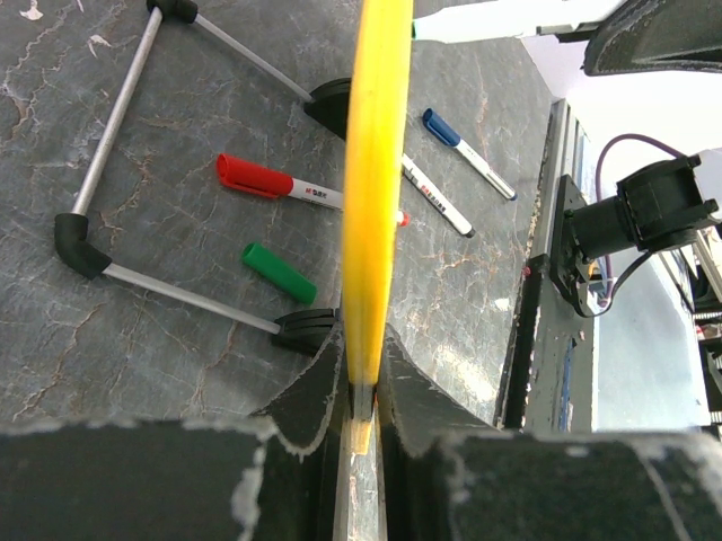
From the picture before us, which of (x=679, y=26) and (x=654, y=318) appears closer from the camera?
(x=679, y=26)

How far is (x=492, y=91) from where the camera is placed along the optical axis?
54.9 centimetres

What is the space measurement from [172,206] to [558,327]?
39.6 centimetres

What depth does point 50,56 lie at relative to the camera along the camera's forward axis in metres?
0.20

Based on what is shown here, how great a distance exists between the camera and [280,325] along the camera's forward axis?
237mm

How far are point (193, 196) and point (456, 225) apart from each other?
0.728ft

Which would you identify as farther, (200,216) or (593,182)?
(593,182)

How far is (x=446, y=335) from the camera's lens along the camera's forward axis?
13.52 inches

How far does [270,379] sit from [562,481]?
0.687ft

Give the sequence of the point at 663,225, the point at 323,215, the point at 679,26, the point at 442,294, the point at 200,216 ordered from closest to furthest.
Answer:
the point at 679,26 → the point at 200,216 → the point at 323,215 → the point at 442,294 → the point at 663,225

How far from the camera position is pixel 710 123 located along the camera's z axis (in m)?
0.73

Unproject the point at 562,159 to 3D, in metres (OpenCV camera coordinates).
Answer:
(0.275, -0.152, 0.660)

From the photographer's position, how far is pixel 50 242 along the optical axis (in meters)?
0.18

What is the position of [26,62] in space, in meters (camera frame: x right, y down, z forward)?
(-0.131, -0.081, 0.192)

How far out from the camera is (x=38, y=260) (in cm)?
17.6

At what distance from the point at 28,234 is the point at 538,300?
0.41 metres

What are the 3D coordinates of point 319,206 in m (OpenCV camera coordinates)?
(-0.024, -0.037, 0.288)

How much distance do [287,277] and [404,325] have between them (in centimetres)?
9.8

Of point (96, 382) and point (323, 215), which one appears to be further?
point (323, 215)

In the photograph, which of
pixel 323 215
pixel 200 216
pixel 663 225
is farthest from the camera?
pixel 663 225

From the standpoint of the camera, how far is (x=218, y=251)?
0.23 metres

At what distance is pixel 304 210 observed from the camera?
27.8 cm
